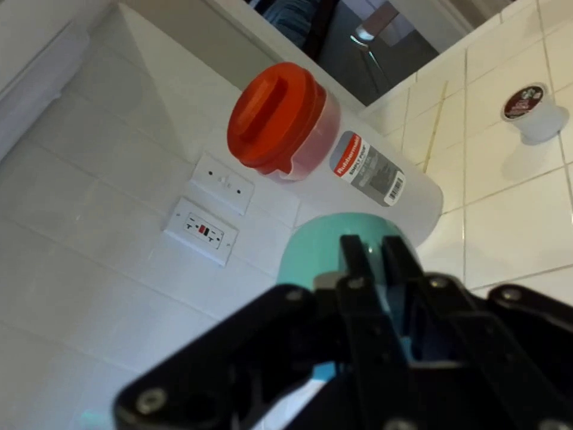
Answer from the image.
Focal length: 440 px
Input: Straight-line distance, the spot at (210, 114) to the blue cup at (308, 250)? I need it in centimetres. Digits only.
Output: 64.0
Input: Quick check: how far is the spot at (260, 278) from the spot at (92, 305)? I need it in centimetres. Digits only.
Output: 26.8
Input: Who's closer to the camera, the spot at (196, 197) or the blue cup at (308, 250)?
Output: blue cup at (308, 250)
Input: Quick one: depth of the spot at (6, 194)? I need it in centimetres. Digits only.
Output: 54.5
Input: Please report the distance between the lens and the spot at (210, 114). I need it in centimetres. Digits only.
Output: 78.4
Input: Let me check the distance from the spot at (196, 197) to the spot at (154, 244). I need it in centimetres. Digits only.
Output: 11.0
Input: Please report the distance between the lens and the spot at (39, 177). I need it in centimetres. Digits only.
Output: 57.5
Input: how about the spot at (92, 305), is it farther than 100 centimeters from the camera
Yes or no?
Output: no
